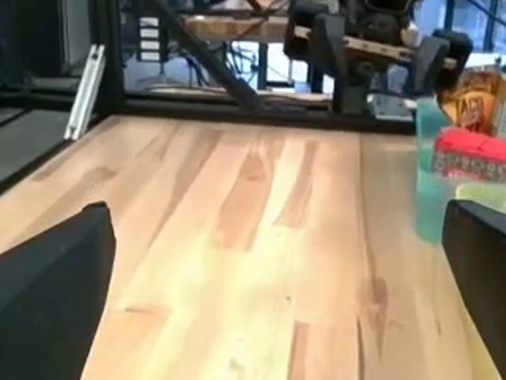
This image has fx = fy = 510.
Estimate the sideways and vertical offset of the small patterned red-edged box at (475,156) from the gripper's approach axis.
194 mm right; 113 mm down
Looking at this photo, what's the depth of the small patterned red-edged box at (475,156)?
449 mm
